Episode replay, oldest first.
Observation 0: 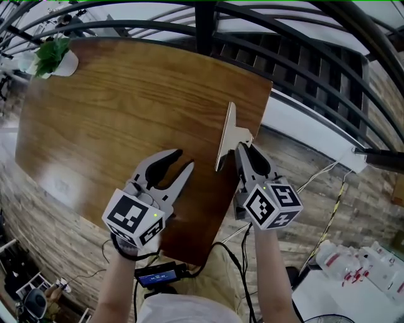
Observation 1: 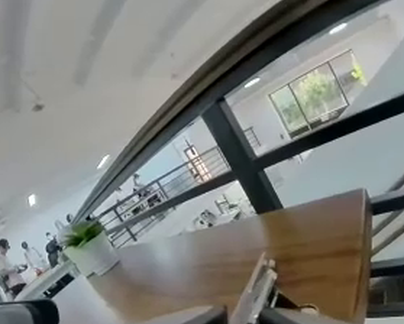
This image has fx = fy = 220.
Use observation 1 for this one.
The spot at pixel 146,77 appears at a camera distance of 5.87 m.
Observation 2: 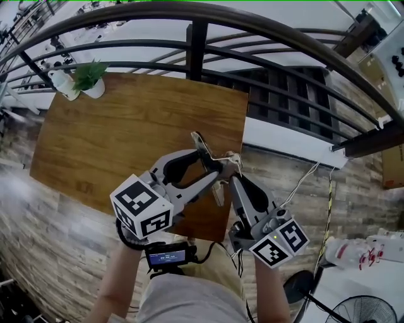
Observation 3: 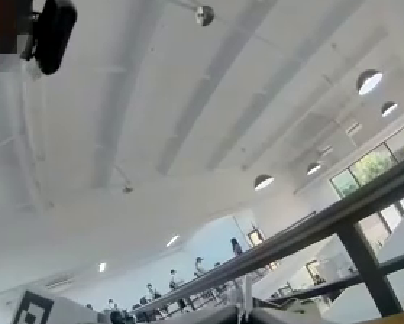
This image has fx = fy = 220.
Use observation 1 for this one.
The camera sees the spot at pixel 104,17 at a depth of 3.59 m.
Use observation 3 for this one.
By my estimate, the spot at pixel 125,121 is 3.63 m from the camera.
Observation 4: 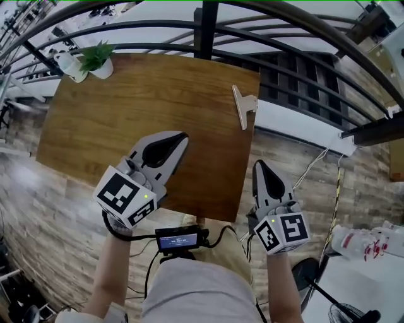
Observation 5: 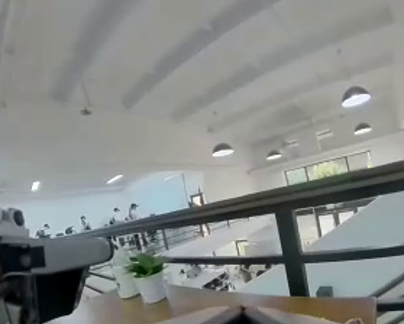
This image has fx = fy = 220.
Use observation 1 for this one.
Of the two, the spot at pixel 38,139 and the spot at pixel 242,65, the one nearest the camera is the spot at pixel 242,65.
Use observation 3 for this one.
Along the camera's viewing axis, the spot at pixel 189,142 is 5.27 m out.
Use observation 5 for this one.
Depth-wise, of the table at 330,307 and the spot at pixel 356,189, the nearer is the table at 330,307.
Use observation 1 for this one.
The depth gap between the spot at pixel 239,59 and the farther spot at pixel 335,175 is 1.37 m.
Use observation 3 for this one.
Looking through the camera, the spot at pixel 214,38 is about 3.35 m away.
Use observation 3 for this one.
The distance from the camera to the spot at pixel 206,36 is 3.26 m.
